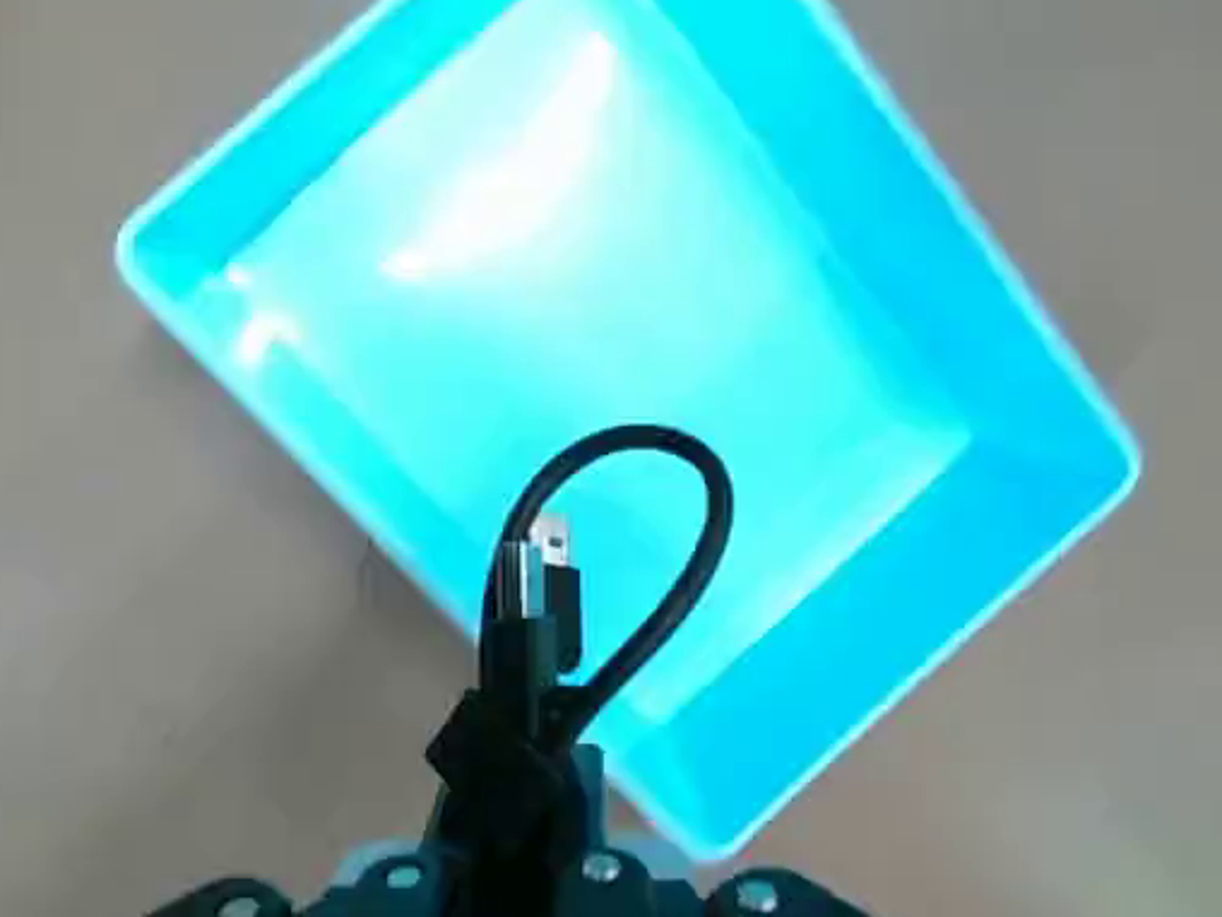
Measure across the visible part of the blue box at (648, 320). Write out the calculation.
True size ≈ 32.5 cm
Opposite edges: (369, 13), (949, 650)
Size in pixels = sqrt((949 - 369)^2 + (650 - 13)^2) = 861 px
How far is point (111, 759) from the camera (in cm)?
42.5
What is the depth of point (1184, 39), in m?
0.45
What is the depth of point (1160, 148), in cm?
45.4
